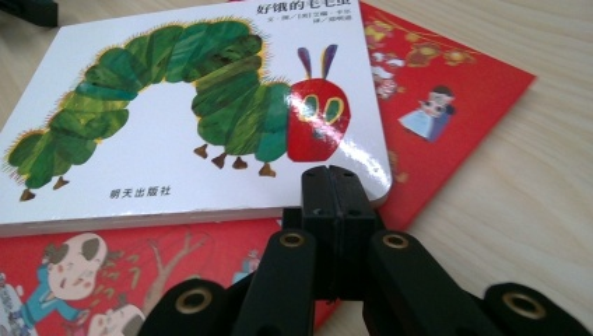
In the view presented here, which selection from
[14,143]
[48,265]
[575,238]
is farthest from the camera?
[14,143]

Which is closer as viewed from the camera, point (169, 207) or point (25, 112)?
point (169, 207)

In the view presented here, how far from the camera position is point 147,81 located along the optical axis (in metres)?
0.174

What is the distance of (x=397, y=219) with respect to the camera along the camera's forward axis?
115 mm

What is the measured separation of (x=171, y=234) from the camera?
132 mm

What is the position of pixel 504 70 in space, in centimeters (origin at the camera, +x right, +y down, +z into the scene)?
(10.2, -4.8, 14.8)

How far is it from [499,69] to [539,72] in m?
0.018

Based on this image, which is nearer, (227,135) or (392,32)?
(227,135)

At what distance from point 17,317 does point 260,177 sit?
115 millimetres

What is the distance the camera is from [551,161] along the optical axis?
0.408ft

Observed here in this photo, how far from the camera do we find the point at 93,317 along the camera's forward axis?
0.119 m

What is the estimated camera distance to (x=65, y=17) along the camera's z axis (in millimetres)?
247

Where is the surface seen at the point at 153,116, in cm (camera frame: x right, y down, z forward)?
(-7.5, -2.7, 15.9)

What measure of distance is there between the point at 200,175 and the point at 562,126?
6.32 inches

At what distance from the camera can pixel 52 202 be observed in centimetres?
14.0

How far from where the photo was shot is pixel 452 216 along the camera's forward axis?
11.9 centimetres

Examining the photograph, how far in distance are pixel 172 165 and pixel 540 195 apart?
156mm

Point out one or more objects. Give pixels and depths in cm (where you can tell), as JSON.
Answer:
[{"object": "larger red picture book", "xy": [448, 90], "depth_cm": 14.8}, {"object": "green caterpillar", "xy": [218, 114]}]
